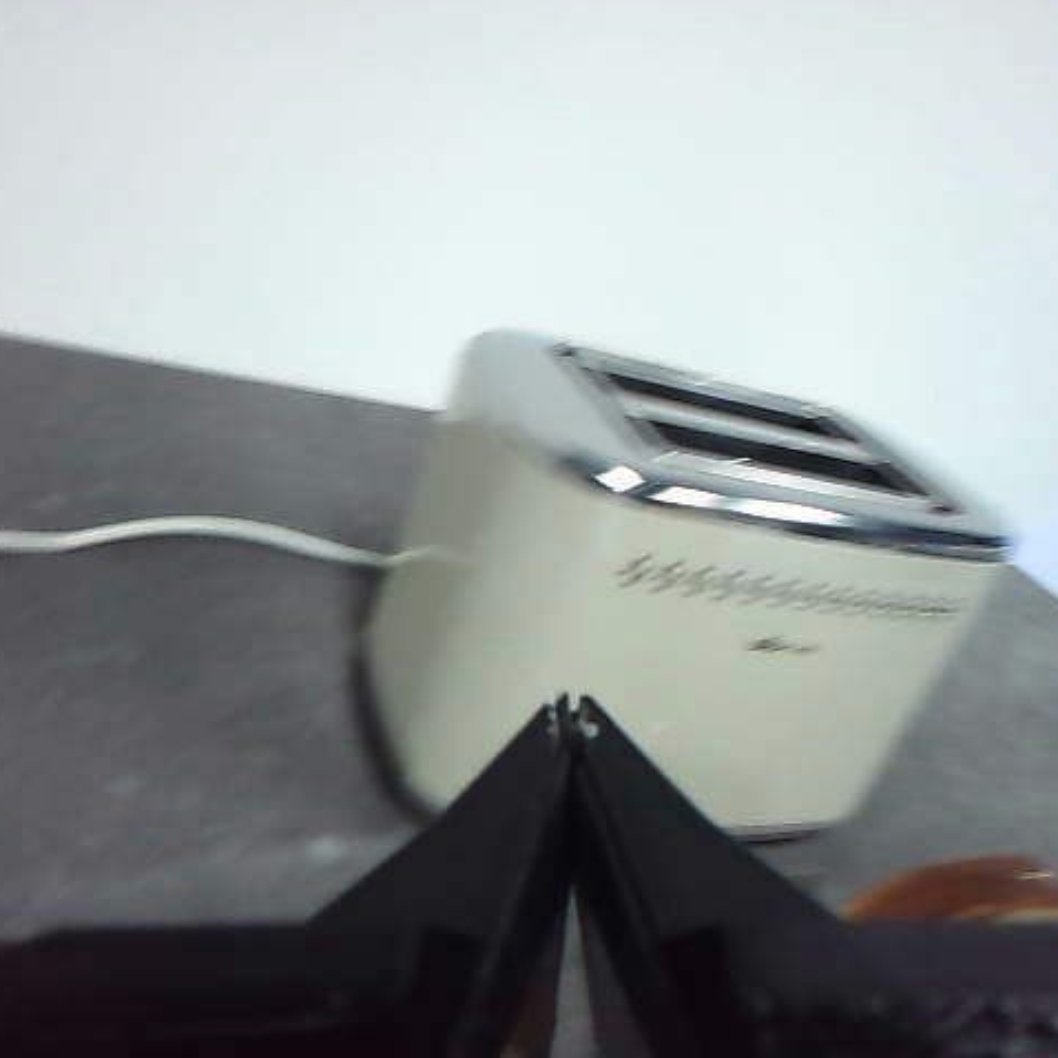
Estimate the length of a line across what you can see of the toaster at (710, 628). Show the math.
Physical size ~ 23.6 cm
Edges: (409, 553), (931, 683)
Size in the image = sqrt((931 - 409)**2 + (683 - 553)**2) = 538 px
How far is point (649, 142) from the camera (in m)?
0.810
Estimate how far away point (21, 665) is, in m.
0.420
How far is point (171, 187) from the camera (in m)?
0.700
